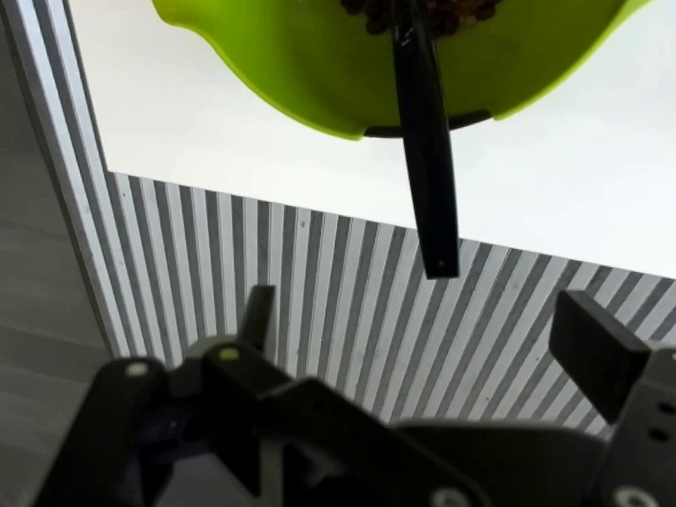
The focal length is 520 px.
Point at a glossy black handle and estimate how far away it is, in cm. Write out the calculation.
Pixel: (420, 90)
Opposite edges: (403, 141), (449, 135)
Size in pixels = √((449 − 403)² + (141 − 135)²) = 46 px
Physical size ≈ 2.0 cm
Depth = focal length × physical size / size in pixels = 520 × 2.0 / 46 = 22.6 cm
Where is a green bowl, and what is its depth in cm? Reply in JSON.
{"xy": [297, 48], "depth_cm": 27.1}
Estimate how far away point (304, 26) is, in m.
0.278
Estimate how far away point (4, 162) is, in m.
1.448
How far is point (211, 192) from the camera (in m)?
0.413
